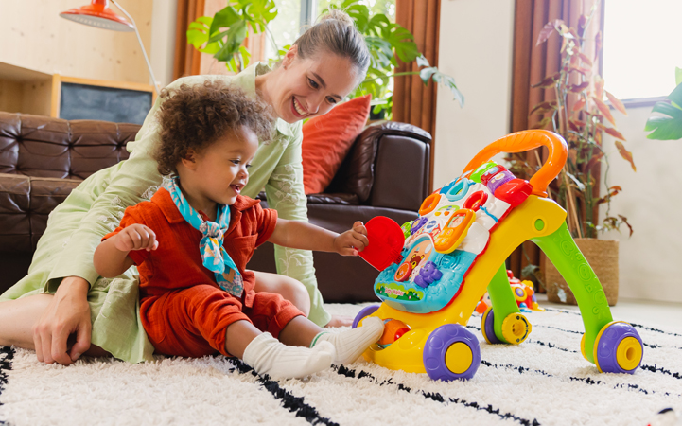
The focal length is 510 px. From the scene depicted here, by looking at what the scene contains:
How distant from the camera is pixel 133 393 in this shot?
2.23 ft

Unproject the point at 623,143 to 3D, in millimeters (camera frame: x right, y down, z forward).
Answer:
(1373, -338, 2494)

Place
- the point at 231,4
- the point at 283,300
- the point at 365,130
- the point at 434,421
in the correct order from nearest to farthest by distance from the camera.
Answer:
the point at 434,421
the point at 283,300
the point at 365,130
the point at 231,4

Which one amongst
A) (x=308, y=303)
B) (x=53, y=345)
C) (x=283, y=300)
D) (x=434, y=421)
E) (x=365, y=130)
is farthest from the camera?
(x=365, y=130)

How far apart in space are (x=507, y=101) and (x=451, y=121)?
32 centimetres

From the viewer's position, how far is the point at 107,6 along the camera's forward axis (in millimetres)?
2574

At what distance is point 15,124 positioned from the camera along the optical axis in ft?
7.28

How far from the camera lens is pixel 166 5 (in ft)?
13.8

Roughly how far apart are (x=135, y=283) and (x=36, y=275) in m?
0.24

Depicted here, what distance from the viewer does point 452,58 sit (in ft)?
9.32

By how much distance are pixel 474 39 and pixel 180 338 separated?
7.93ft

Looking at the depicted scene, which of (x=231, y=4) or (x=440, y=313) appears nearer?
(x=440, y=313)

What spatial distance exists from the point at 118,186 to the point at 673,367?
3.70 ft

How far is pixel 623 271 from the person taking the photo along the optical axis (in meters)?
2.47

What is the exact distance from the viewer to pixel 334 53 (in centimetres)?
110

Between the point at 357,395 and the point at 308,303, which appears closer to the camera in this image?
the point at 357,395

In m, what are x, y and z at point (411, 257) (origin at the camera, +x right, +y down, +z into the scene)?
(0.13, 0.08, 0.95)

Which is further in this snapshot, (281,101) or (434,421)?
(281,101)

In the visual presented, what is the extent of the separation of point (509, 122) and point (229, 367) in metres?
2.24

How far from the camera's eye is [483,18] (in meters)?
2.74

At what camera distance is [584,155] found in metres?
2.32

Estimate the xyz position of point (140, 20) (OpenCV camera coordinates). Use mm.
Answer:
(-1633, -1568, 4184)

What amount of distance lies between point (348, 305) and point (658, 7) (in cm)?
211
